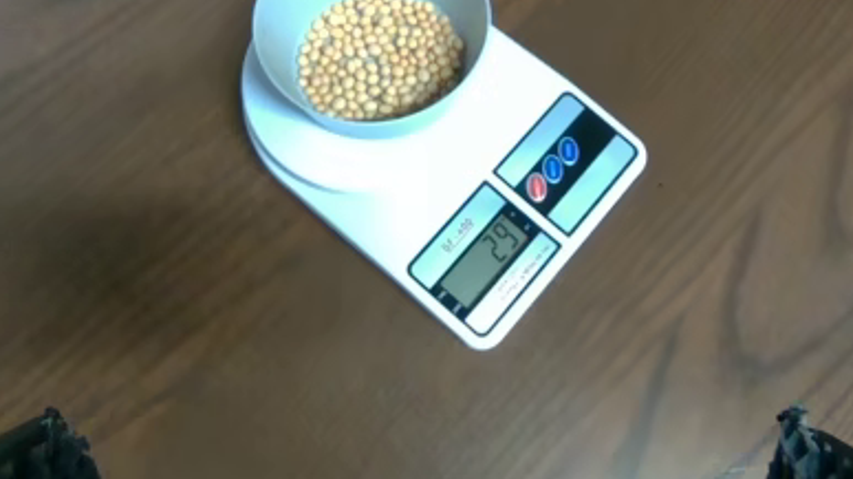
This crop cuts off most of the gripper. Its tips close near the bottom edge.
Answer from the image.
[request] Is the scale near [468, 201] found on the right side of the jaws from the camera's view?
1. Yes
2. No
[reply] 1
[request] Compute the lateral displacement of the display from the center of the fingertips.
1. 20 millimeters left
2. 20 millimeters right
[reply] 2
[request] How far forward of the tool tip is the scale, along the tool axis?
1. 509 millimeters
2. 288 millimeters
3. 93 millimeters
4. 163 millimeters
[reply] 2
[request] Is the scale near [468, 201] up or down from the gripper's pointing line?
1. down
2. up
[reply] 1
